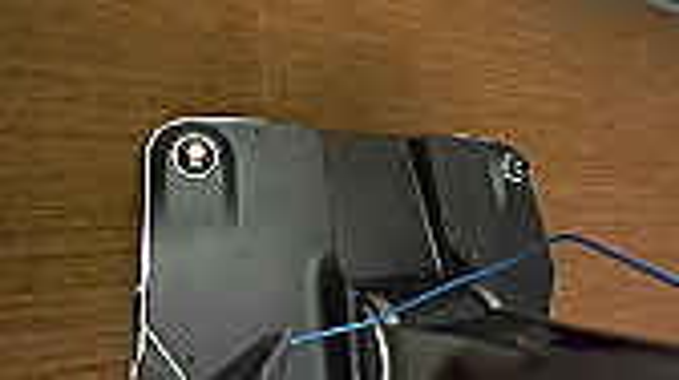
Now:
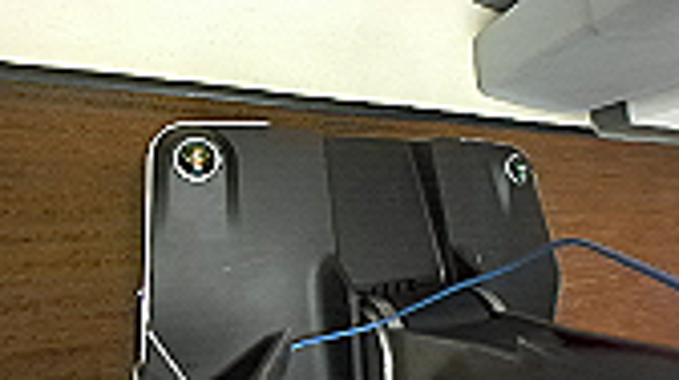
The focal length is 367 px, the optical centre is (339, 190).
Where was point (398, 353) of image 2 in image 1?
[394, 347]
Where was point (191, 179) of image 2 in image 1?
[188, 175]
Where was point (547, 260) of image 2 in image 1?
[543, 256]
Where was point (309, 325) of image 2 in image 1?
[307, 322]
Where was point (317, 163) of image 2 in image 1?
[314, 160]
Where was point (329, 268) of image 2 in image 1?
[326, 265]
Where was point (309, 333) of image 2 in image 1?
[306, 329]
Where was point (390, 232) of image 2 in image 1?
[387, 229]
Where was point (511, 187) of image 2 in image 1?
[507, 185]
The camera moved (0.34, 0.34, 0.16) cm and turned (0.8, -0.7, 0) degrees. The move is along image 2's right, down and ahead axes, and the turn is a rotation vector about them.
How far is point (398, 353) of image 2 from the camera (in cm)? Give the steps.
Match in image 1: (394, 347)
Lens distortion: small
Corrected for the turn = (394, 347) rotated by (-0.8, 0.7, 0) degrees = (399, 353)
Disparity in x = 399 − 398 = 1 px, too small to triangulate
Depth ≈ 38.1 cm
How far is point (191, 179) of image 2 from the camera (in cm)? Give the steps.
Match in image 1: (188, 175)
Lens distortion: small
Corrected for the turn = (188, 175) rotated by (-0.8, 0.7, 0) degrees = (193, 180)
Disparity in x = 193 − 191 = 2 px, too small to triangulate
Depth ≈ 44.3 cm
